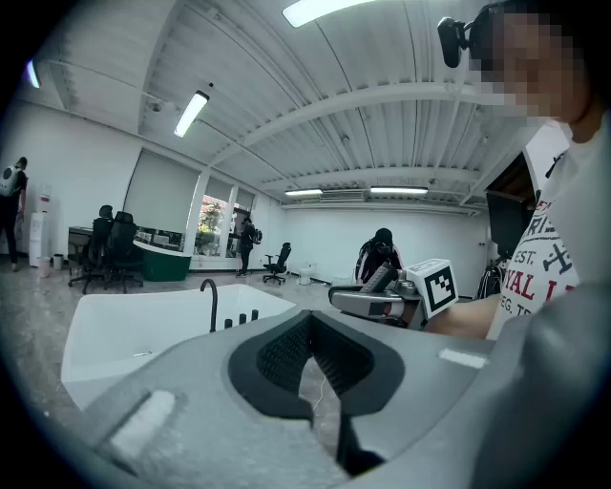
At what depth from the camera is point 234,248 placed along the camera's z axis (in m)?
3.99

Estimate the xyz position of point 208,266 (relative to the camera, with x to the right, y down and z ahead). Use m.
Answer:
(-2.531, 0.653, 3.312)

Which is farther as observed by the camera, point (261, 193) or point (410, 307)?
point (261, 193)

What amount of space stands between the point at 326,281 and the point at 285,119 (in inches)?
160.95

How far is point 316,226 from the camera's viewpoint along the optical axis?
467.2cm

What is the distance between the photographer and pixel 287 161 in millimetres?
2927

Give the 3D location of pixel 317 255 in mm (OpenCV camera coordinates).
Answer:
(364, 435, 4573)

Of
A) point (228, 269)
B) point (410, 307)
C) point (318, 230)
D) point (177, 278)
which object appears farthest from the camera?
point (318, 230)

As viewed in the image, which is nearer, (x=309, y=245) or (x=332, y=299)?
(x=332, y=299)

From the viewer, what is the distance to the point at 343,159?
2498 mm

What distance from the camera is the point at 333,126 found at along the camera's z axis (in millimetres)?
1732

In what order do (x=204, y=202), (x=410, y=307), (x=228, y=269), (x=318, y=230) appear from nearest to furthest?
(x=410, y=307)
(x=204, y=202)
(x=228, y=269)
(x=318, y=230)

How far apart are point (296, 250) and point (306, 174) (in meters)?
2.55

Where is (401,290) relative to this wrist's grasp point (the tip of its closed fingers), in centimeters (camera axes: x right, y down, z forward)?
(13.9, 2.2, 8.3)

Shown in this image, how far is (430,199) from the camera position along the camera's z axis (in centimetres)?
303.8

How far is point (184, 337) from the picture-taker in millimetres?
786

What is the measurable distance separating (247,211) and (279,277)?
2264mm

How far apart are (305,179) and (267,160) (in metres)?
1.01

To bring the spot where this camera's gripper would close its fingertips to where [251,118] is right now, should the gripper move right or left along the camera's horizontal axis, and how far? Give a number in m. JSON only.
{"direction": "left", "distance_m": 0.822}

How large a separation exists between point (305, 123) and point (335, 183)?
199.9cm

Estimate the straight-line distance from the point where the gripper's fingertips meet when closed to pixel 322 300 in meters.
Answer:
3.21

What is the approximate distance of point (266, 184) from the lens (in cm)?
404.5

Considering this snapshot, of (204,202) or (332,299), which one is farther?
(204,202)

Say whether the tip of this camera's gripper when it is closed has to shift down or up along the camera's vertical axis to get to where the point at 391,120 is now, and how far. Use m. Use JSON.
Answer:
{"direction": "up", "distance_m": 1.610}

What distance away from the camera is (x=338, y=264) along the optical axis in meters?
4.24

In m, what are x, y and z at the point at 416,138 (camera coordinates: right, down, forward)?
(1.574, -1.468, 1.488)

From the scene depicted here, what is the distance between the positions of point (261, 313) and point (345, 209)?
382.8 cm
